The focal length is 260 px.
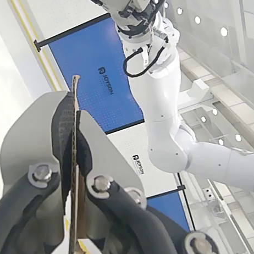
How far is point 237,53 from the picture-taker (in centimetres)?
622.4

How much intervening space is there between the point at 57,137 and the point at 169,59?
440 mm

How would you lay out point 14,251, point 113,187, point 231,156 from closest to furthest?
1. point 14,251
2. point 113,187
3. point 231,156

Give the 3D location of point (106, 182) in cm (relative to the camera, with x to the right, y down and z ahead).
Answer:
(-0.7, 1.9, 9.1)

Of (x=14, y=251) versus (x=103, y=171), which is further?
(x=103, y=171)

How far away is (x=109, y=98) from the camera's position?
3535 mm

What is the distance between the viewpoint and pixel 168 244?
7.2 centimetres

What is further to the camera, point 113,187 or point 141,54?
point 141,54

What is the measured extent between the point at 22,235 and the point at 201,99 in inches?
261.86

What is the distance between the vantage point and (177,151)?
0.66 meters

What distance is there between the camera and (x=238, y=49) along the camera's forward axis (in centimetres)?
611.7

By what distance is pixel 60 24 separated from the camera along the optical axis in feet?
9.66

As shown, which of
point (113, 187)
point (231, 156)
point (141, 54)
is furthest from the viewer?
point (231, 156)

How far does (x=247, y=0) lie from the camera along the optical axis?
5377 mm

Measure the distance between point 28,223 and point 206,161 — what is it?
2.081 feet

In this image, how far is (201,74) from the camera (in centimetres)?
698.4

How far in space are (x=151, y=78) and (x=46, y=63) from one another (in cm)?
294.2

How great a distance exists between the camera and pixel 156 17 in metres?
0.46

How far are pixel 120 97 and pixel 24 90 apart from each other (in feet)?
9.51

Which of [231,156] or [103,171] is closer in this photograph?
[103,171]

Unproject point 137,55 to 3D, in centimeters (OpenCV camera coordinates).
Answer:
(1.8, -12.3, 45.9)

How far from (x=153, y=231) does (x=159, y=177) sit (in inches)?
170.76

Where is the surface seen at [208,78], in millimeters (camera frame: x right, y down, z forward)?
(1980, -1188, 6877)
